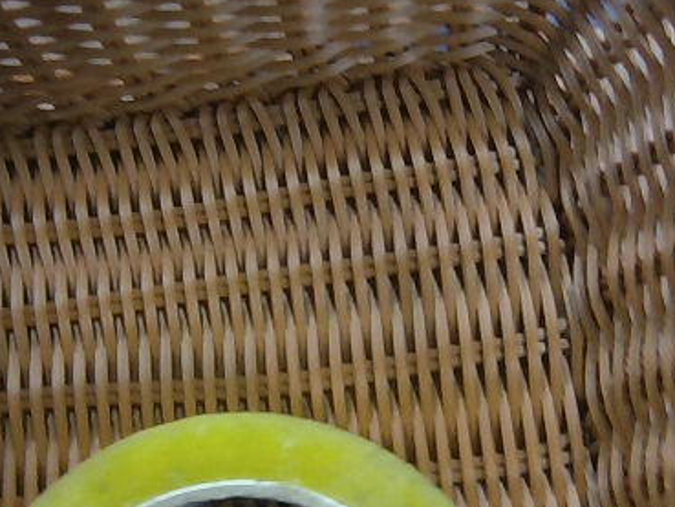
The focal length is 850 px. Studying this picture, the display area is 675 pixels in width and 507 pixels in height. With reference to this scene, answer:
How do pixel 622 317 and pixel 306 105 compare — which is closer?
pixel 622 317

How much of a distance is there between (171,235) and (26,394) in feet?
0.172

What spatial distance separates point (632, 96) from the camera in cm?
18.6

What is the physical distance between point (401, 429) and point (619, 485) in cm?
5.1

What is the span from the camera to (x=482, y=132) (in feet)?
0.702

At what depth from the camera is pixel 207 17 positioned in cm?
19.5

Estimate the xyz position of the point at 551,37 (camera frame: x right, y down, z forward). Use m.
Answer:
(0.051, -0.052, 0.203)

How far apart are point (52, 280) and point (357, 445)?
0.314 ft

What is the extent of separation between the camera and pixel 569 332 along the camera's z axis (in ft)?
0.666

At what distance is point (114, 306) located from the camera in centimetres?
21.3

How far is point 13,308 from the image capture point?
0.697ft

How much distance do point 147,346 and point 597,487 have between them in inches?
4.46

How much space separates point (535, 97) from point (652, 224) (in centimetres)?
5.0

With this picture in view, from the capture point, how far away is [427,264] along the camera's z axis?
20.8cm

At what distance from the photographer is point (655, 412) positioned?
0.180 metres

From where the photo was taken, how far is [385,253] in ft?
0.691

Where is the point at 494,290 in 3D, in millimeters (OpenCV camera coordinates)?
(38, 9, 207)

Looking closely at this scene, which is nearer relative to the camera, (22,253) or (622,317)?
(622,317)

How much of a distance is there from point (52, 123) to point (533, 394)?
13.9 cm

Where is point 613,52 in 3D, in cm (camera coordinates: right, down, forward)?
(6.2, -4.5, 18.9)
